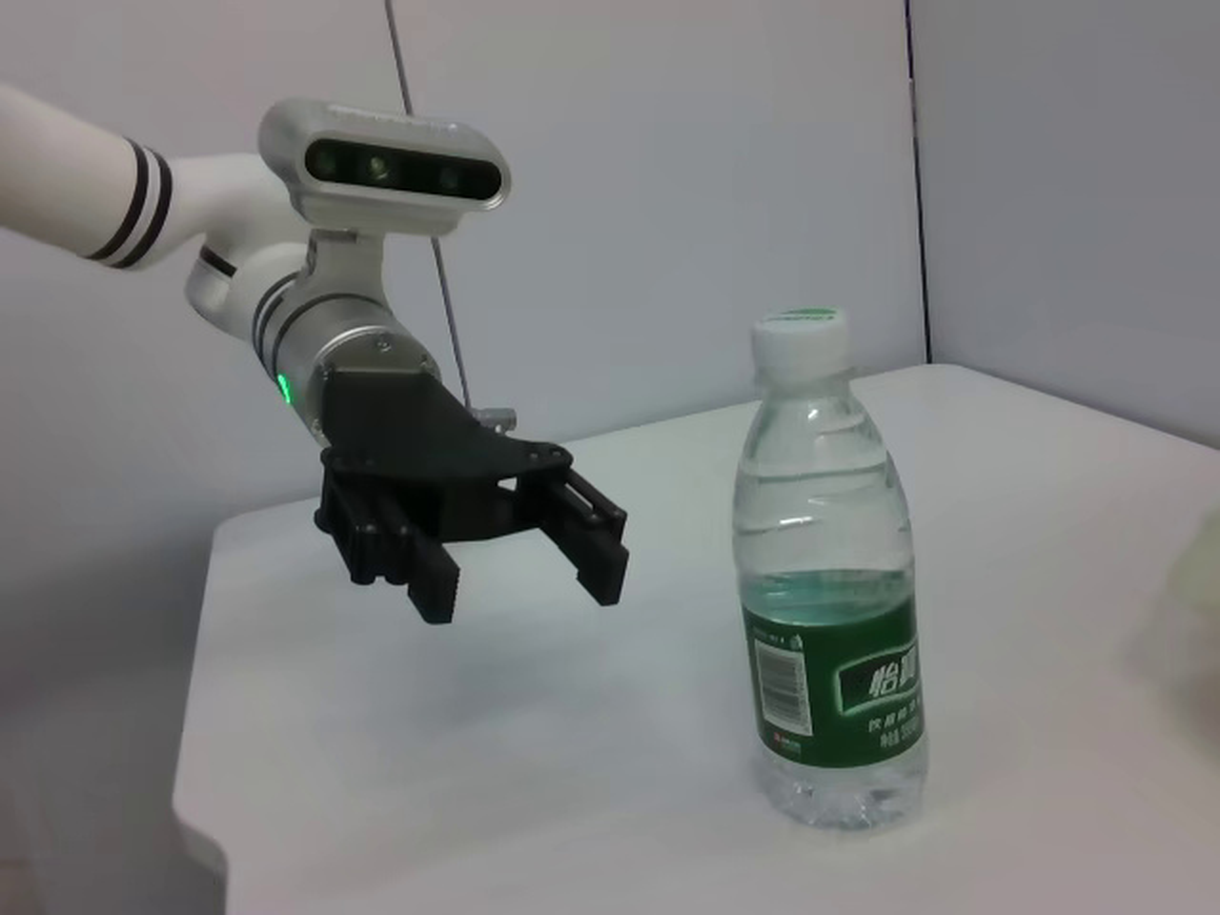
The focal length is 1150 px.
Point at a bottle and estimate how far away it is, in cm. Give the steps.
Location: (824, 553)
Edges: (806, 309), (843, 830)
Apparent size = sqrt((843 - 806)^2 + (830 - 309)^2) = 522 px
Physical size: about 18.0 cm
Distance from the camera = focal length * physical size / apparent size = 1150 * 18.0 / 522 = 39.7 cm
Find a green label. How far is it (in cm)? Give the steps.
Location: (835, 687)
Edges: (756, 690), (920, 681)
Apparent size = sqrt((920 - 756)^2 + (690 - 681)^2) = 164 px
Physical size: about 5.5 cm
Distance from the camera = focal length * physical size / apparent size = 1150 * 5.5 / 164 = 38.6 cm
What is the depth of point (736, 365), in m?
0.95
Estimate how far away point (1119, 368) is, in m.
0.78
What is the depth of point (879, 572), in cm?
37.5
